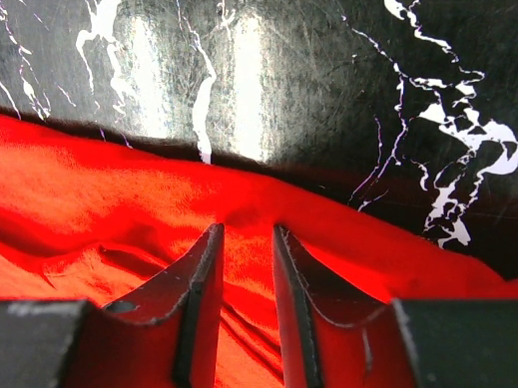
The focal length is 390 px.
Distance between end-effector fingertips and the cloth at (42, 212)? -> Approximately 13.3 centimeters
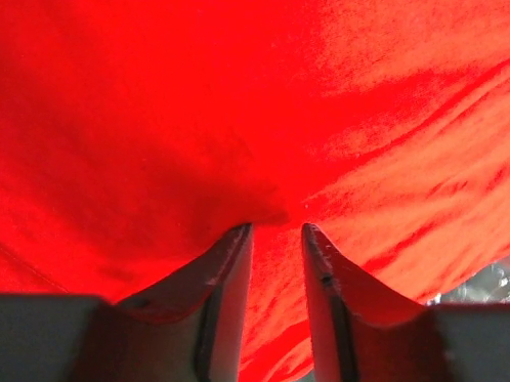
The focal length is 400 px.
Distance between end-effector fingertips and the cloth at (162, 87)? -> Approximately 6.9 centimeters
